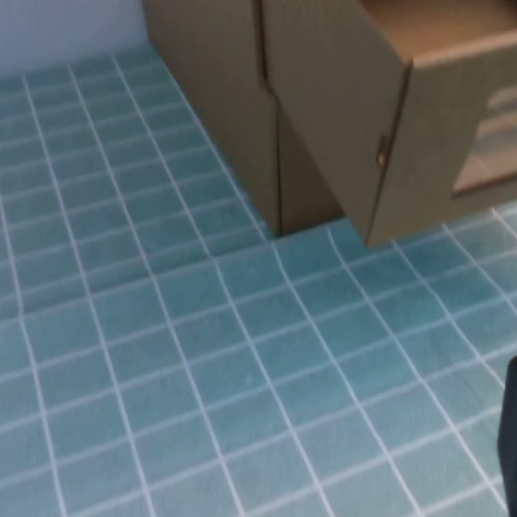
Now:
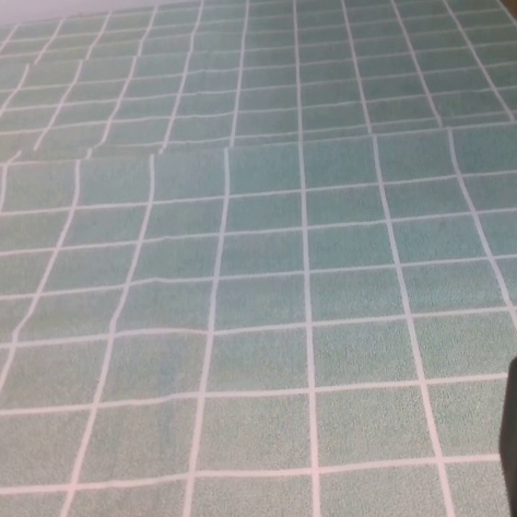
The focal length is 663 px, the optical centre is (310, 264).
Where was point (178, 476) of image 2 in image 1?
out of view
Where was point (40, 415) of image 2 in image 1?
out of view
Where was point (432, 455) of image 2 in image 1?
out of view
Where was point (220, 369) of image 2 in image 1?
out of view
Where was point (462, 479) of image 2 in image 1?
out of view
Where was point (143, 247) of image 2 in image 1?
out of view
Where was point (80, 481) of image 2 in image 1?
out of view
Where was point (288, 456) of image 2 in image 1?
out of view
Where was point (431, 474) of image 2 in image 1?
out of view
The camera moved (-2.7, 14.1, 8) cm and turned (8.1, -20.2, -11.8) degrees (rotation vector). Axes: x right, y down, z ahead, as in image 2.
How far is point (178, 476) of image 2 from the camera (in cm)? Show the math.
In image 1: out of view, so can't triangulate
Estimated depth ≈ 23.1 cm
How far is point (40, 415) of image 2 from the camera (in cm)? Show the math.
In image 1: out of view, so can't triangulate
Estimated depth ≈ 25.9 cm
